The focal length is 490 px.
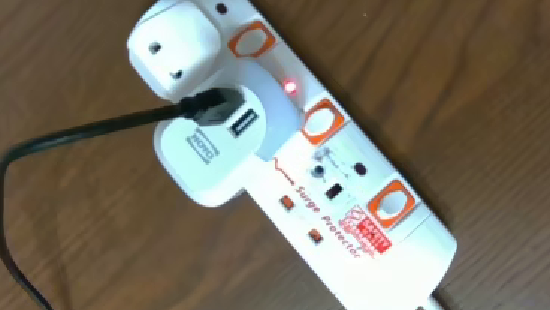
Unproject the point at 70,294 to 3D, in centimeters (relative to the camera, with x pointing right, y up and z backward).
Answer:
(-13.0, -8.9, -31.2)

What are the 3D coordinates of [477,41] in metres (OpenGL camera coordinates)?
(0.108, 0.060, -0.255)

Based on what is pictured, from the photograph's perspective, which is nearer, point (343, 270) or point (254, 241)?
point (343, 270)

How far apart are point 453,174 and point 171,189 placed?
16.4cm

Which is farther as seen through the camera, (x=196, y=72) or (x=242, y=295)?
(x=242, y=295)

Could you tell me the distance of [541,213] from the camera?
0.821 feet

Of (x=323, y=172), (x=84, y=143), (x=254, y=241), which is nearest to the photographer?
(x=323, y=172)

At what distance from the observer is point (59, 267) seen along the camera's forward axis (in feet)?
1.03

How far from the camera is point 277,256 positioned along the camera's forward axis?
0.924 feet

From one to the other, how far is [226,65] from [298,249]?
103 mm

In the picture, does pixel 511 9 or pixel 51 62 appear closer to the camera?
pixel 511 9

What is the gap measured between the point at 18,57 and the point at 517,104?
11.84 inches

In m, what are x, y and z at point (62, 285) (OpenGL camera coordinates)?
(-0.137, -0.084, -0.314)

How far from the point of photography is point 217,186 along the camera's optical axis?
0.741 feet

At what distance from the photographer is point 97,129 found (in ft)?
0.58

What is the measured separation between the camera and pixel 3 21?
31.7 cm

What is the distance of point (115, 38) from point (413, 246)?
212 mm

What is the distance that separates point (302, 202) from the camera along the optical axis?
251mm

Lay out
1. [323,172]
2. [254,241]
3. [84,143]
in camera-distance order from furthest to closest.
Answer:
1. [84,143]
2. [254,241]
3. [323,172]

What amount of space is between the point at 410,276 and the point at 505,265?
5.8 centimetres

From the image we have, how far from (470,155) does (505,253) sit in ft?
0.18

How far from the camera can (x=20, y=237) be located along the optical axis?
1.049 feet

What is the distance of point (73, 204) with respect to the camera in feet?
1.02
